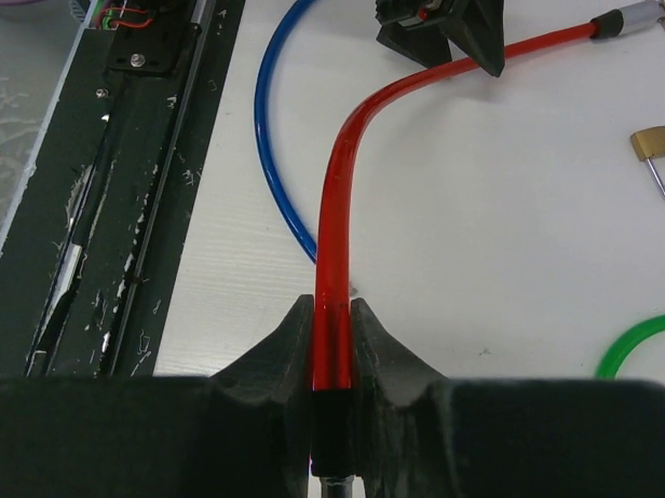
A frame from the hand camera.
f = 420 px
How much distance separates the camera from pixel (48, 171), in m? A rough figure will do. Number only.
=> 0.40
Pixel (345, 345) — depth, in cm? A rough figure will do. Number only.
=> 14
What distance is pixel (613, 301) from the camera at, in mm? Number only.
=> 342
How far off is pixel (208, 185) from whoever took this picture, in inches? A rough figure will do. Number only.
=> 15
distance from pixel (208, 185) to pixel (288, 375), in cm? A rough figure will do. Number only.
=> 34
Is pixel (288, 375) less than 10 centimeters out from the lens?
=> Yes.
